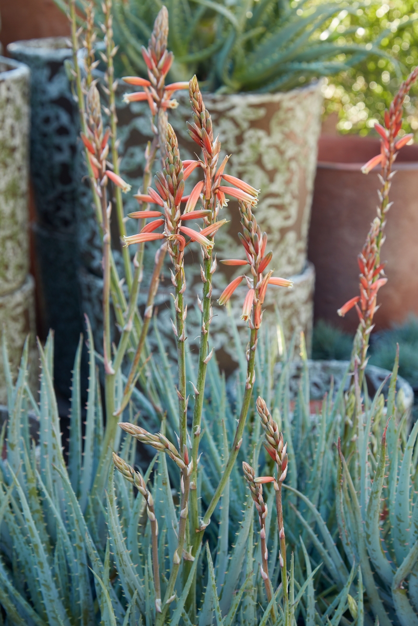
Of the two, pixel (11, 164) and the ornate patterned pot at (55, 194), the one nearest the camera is pixel (11, 164).
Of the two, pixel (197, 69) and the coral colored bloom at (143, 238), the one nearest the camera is the coral colored bloom at (143, 238).
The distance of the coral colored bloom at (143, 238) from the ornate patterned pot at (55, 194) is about 3 feet.
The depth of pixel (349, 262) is 5 feet.
